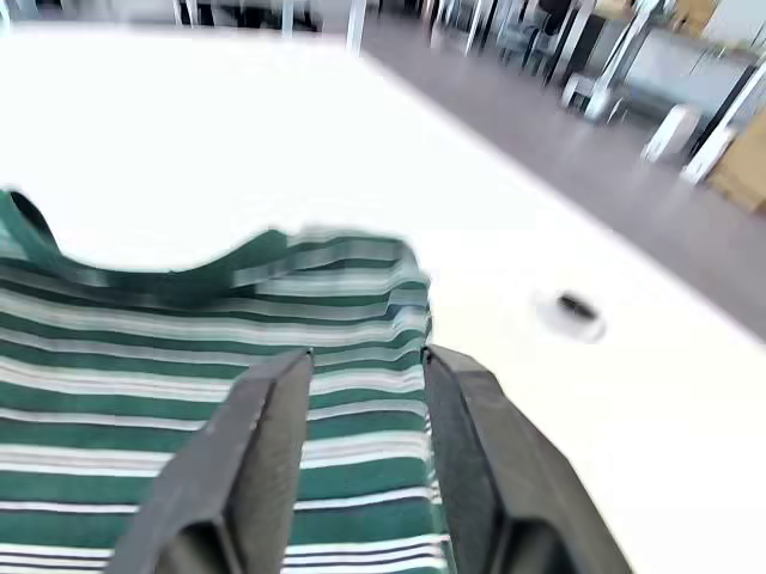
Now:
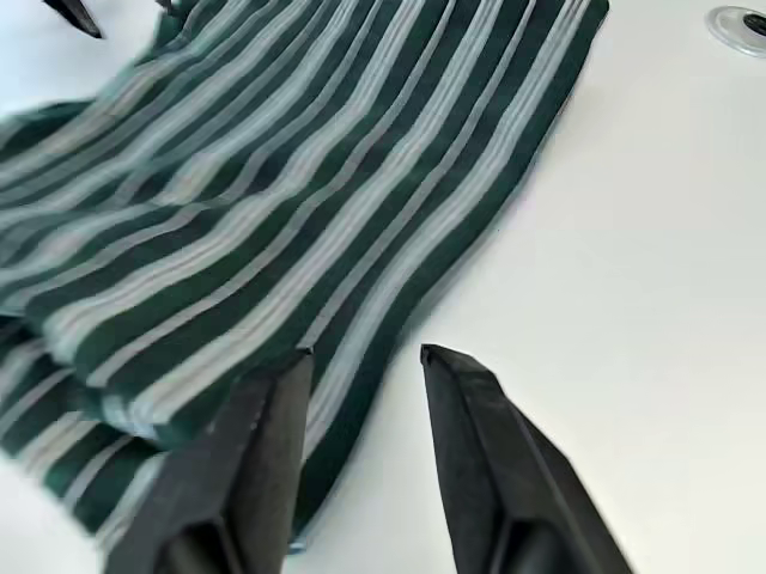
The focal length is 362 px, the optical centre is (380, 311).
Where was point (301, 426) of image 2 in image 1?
on the gripper
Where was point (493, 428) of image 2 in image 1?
on the gripper
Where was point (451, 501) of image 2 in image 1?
on the gripper
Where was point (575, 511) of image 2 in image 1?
on the gripper
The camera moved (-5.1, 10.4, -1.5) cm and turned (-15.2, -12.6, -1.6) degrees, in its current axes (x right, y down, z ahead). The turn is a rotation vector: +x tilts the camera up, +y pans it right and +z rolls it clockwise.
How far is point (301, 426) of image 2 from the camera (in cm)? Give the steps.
Match in image 1: it moves with the camera, so can't triangulate
Depth ≈ 8.5 cm
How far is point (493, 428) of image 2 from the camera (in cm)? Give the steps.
Match in image 1: it moves with the camera, so can't triangulate
Depth ≈ 6.1 cm
